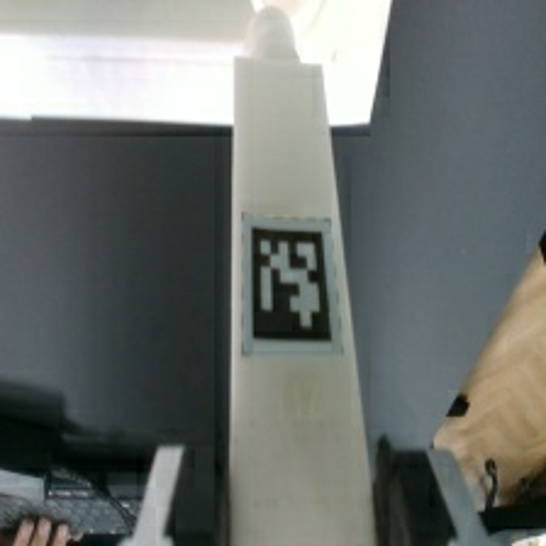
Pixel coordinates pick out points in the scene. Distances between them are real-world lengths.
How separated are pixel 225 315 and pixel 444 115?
19.3 centimetres

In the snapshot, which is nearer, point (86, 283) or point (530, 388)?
point (86, 283)

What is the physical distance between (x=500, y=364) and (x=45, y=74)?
7.979 ft

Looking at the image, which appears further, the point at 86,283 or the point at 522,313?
the point at 522,313

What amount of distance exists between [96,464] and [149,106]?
385 mm

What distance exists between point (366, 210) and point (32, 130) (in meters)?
0.219

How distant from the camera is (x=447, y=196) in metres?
0.271

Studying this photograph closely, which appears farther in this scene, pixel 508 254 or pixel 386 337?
pixel 386 337

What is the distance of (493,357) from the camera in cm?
212.5

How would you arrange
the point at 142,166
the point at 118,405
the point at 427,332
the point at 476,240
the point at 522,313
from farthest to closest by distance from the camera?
the point at 522,313
the point at 118,405
the point at 427,332
the point at 476,240
the point at 142,166

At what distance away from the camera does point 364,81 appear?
0.188 m

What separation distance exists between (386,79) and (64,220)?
225mm

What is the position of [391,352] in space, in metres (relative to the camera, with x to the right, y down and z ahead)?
(0.110, 0.045, 0.370)

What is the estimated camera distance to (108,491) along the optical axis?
0.489m

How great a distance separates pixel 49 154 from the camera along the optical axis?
0.247 meters

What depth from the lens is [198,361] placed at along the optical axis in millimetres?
373

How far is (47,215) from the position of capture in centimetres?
27.3

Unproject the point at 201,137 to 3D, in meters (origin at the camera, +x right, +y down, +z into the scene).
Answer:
(-0.048, -0.046, 0.243)

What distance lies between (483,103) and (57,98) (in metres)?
0.238

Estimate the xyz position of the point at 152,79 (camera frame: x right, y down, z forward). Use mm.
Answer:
(-60, -51, 186)

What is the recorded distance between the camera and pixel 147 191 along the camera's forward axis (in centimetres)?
26.3

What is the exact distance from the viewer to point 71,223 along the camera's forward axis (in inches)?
10.95

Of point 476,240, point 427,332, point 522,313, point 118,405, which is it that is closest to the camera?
point 476,240
